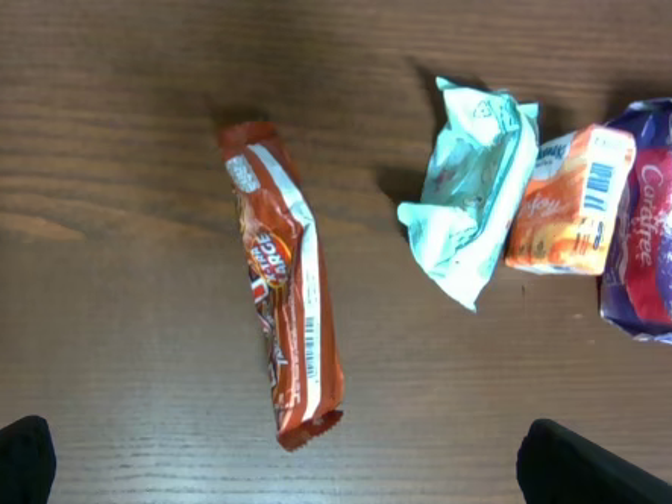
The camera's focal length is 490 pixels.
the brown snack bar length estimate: 17 centimeters
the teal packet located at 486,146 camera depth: 26 centimeters
